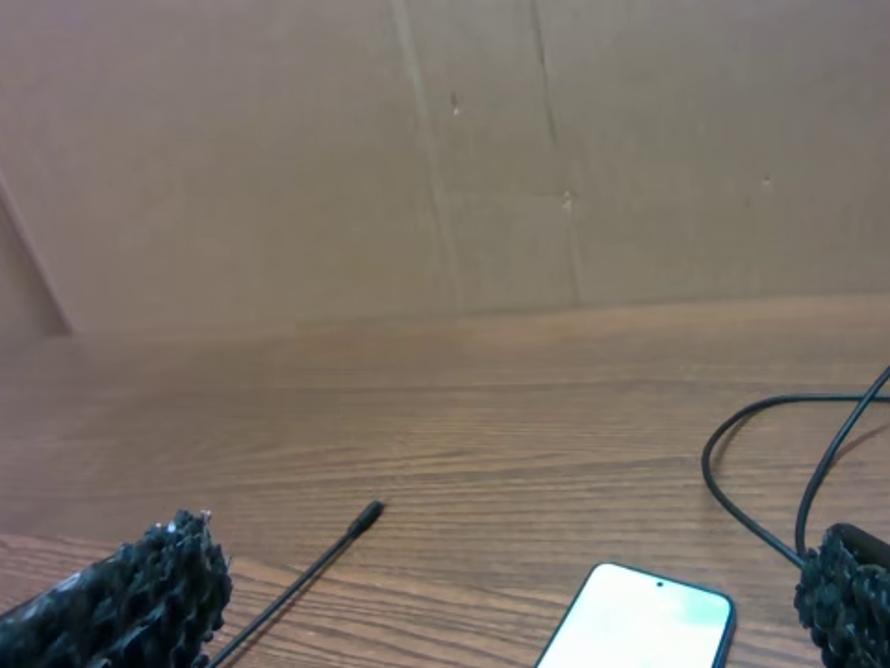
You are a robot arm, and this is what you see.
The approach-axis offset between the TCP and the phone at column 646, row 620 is 0.126 meters.
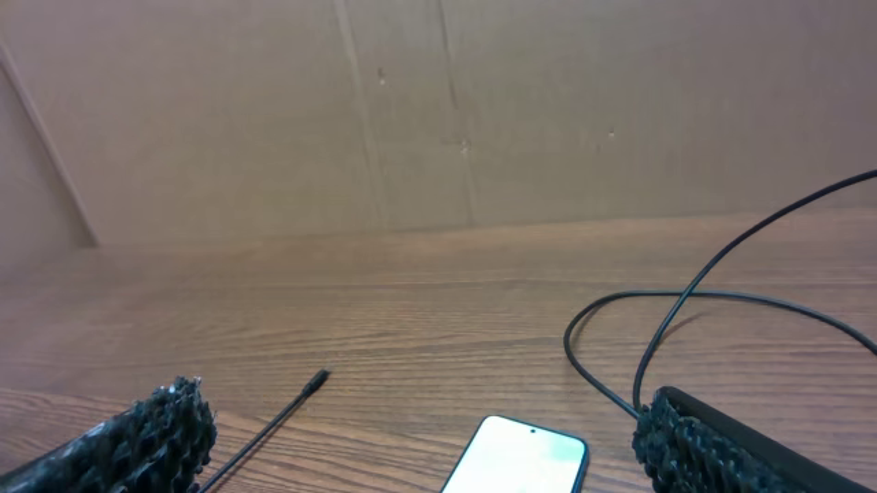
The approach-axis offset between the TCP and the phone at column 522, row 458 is 0.126 meters.
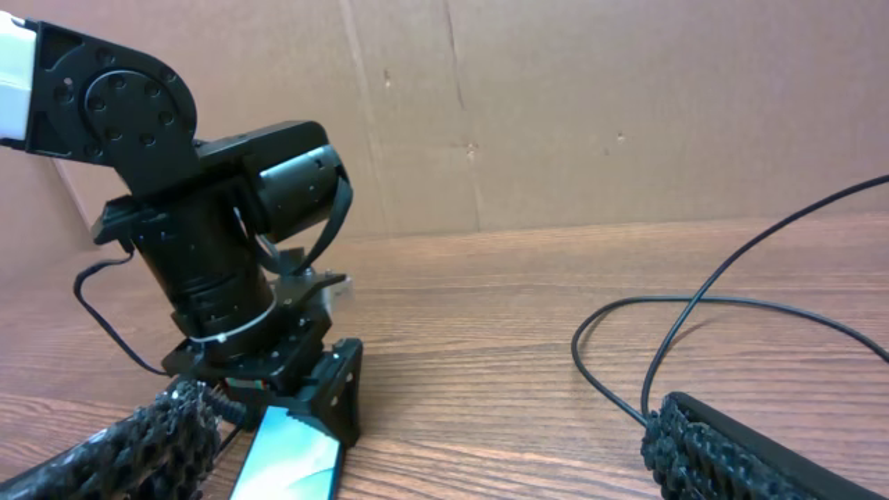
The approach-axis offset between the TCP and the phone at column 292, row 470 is 0.134 meters.
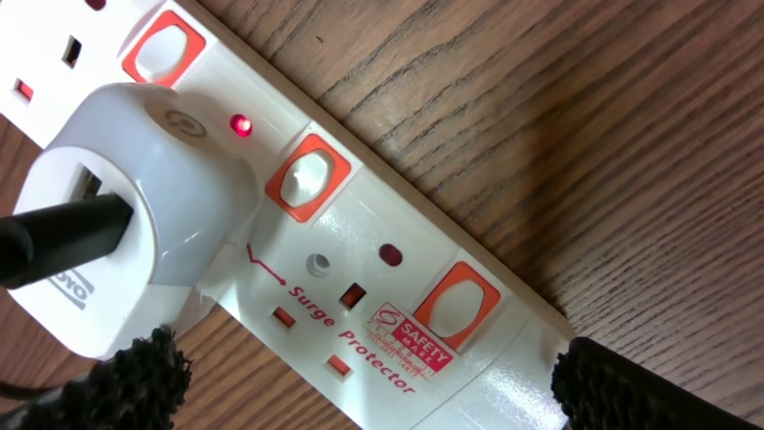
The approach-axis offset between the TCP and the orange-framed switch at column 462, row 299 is 0.015 meters.
